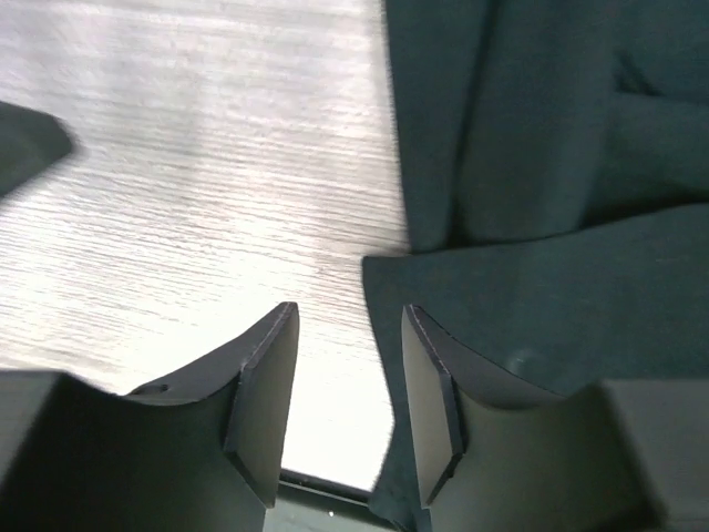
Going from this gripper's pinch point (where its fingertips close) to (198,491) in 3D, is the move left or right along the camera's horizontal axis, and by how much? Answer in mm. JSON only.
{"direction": "left", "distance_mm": 21}

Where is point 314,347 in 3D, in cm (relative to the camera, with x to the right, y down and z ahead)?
(-2.2, 4.2, 22.4)

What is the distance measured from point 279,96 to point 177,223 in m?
0.083

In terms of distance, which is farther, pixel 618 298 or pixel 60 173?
pixel 60 173

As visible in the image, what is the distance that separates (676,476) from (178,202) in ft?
0.744

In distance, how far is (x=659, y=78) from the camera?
6.69 inches

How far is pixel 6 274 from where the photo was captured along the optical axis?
0.249m

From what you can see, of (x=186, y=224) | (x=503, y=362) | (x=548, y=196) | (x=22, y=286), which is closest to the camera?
(x=548, y=196)

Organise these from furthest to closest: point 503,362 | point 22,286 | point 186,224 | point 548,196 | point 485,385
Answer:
1. point 22,286
2. point 186,224
3. point 503,362
4. point 548,196
5. point 485,385

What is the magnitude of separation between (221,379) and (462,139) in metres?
0.126

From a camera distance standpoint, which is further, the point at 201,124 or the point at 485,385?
the point at 201,124

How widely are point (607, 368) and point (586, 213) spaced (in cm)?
7.0

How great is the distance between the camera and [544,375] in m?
0.193

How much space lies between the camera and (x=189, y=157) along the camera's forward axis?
8.47 inches

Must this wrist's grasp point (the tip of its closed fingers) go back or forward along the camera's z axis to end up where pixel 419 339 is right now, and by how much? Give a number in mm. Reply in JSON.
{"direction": "back", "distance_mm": 39}

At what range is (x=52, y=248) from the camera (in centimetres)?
24.0

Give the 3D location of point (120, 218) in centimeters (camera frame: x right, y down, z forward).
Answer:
(-12.5, -2.5, 22.9)

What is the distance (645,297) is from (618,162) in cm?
5.5

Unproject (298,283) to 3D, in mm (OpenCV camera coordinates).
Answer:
(-29, 9, 218)

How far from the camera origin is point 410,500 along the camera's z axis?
227 mm

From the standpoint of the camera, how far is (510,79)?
5.92 inches

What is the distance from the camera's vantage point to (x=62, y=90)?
220mm

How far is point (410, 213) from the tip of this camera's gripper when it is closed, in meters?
0.059

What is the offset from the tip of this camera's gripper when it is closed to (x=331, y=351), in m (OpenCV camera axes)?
(-0.010, 0.026, 0.073)

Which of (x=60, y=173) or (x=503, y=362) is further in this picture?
(x=60, y=173)

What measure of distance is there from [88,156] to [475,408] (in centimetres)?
24.0

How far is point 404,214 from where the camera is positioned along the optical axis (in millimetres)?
188
